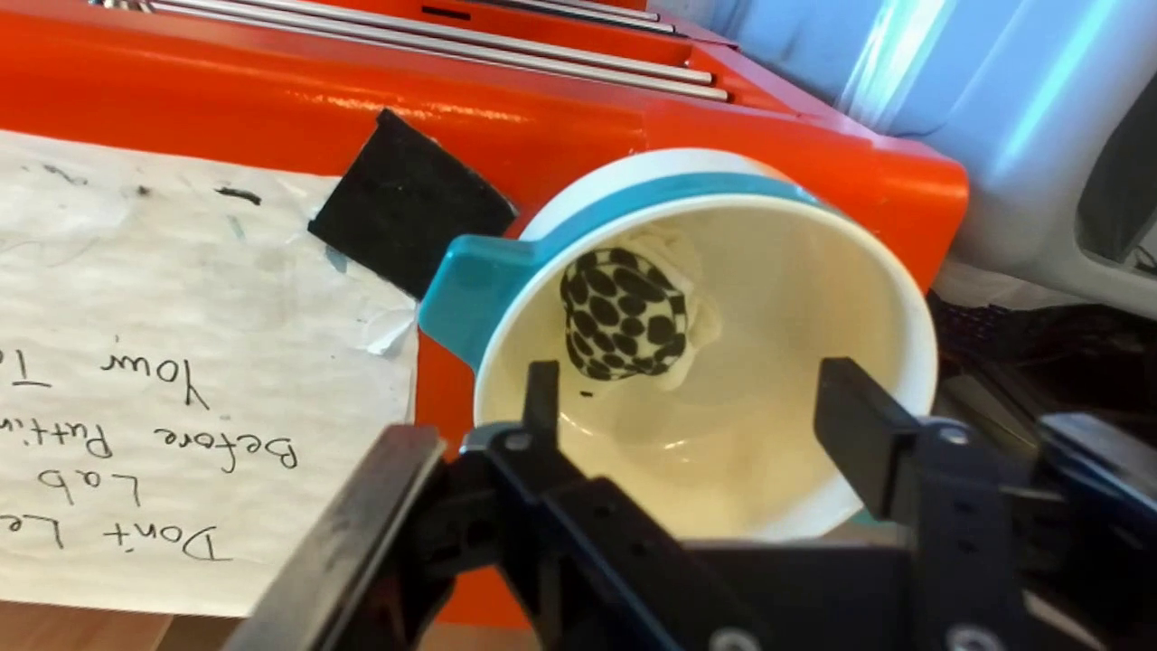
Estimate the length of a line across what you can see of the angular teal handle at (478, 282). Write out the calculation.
Physical span ≈ 3.3 cm
Opposite edges: (441, 345), (504, 239)
Span in pixels = √((504 - 441)² + (345 - 239)²) = 123 px
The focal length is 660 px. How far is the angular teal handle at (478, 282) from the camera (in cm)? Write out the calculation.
Distance = focal length × physical span / span in pixels = 660 × 3.3 / 123 = 17.7 cm
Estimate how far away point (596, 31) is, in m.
0.495
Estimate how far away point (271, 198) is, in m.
0.208
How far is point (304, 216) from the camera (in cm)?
21.2
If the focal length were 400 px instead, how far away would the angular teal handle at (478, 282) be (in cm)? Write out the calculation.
Distance = focal length × physical span / span in pixels = 400 × 3.3 / 123 = 10.7 cm
